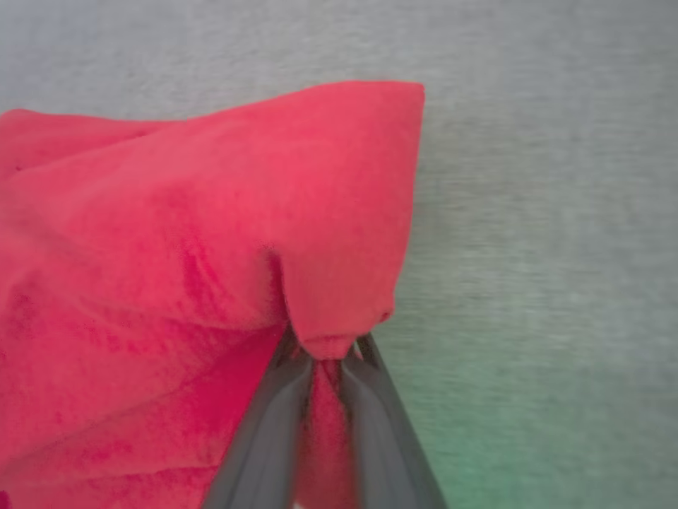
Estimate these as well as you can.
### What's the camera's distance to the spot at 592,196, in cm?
about 12.8 cm

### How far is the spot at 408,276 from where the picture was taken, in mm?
about 130 mm

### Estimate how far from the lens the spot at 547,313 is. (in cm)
about 11.9 cm

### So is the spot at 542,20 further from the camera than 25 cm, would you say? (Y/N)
N

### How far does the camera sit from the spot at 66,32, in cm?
about 20.3 cm

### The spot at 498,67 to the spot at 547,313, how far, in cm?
about 10.3 cm

